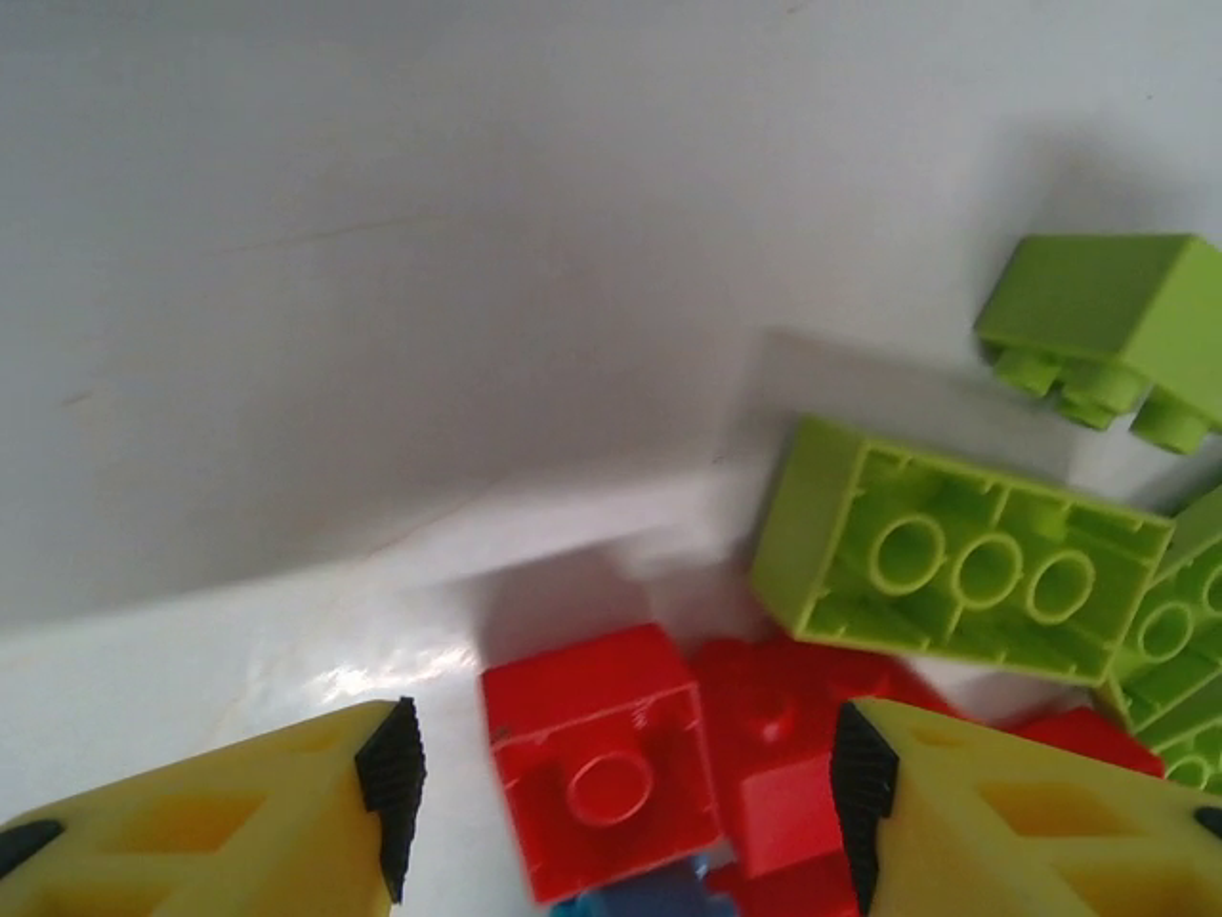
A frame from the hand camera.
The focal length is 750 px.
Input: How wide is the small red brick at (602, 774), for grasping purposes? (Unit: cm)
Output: 3.1 cm
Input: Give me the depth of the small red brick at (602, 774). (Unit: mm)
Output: 113 mm
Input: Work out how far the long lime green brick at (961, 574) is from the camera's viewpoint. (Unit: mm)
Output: 125 mm
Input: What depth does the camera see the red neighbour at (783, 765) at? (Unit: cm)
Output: 10.9 cm
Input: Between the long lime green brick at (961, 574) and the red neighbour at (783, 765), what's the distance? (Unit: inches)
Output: 1.8 in
